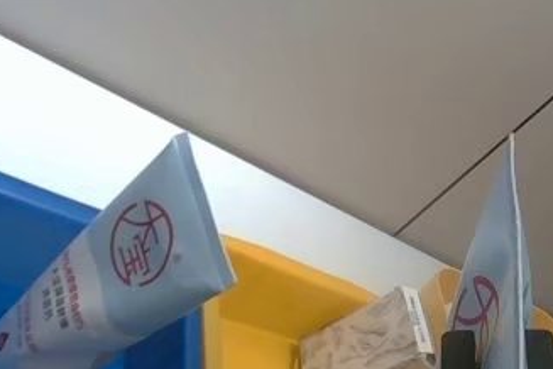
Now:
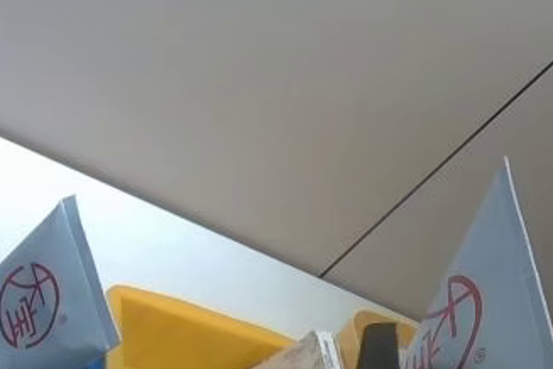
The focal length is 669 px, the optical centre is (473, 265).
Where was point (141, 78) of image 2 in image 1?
[232, 25]
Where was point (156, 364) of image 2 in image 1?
[244, 314]
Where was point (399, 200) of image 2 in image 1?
[480, 159]
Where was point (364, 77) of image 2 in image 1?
[453, 28]
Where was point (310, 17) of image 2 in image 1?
out of view
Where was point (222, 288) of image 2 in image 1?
[303, 242]
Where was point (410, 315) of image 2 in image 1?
hidden
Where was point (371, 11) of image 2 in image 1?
out of view
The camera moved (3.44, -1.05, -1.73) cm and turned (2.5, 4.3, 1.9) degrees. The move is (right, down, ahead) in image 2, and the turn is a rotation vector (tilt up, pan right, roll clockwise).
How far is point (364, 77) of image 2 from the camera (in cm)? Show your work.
Same point in image 1: (453, 28)
Lens distortion: small
Without the rotation = (453, 28) rotated by (-2.5, -4.3, -1.9) degrees = (396, 61)
Shift in x = 396 − 364 = 32 px
Pixels from centre = 396 − 473 = -77 px
Depth = (focal length × move right − pixels from centre × move ahead) / shift = (669 × 3.44 − (-77) × (-1.73)) / 32 = (2301.36 − 133.21) / 32 = 2168.15 / 32 = 67.8 cm
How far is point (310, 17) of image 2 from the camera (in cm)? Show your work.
Same point in image 1: out of view, so can't triangulate
Estimated depth ≈ 60.3 cm
